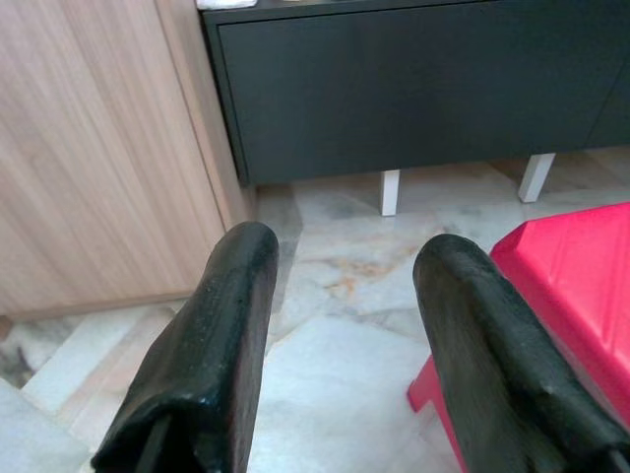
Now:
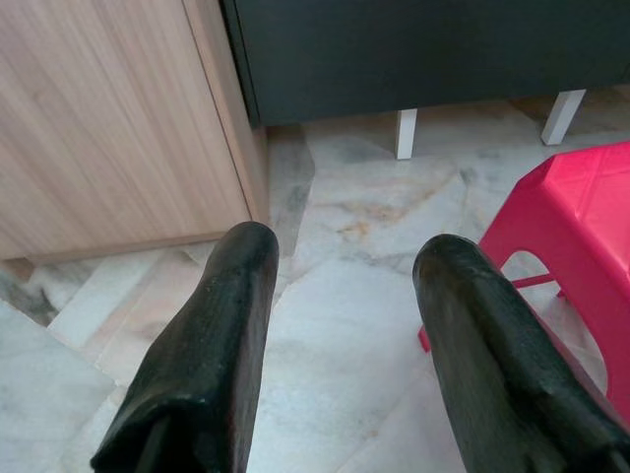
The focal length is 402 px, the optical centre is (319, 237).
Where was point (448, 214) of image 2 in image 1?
hidden
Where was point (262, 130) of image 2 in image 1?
[251, 188]
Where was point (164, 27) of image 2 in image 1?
[160, 97]
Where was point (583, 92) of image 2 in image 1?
[553, 155]
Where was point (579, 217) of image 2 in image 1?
[552, 282]
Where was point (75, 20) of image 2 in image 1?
[76, 91]
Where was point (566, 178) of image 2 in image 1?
[538, 244]
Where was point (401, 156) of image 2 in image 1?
[385, 212]
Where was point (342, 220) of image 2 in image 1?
[329, 275]
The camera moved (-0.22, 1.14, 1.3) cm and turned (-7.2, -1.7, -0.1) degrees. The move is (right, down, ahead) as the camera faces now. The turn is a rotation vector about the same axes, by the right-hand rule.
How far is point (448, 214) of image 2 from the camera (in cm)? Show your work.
Same point in image 1: hidden, so can't triangulate
Estimated depth ~ 94.0 cm
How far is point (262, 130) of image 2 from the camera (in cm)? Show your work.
Same point in image 1: (251, 188)
Lens distortion: small
Without the rotation = (251, 188) rotated by (7.2, 1.7, 0.1) degrees = (262, 136)
Disparity in y = 136 - 130 = 6 px, too small to triangulate
Estimated depth ~ 101.7 cm
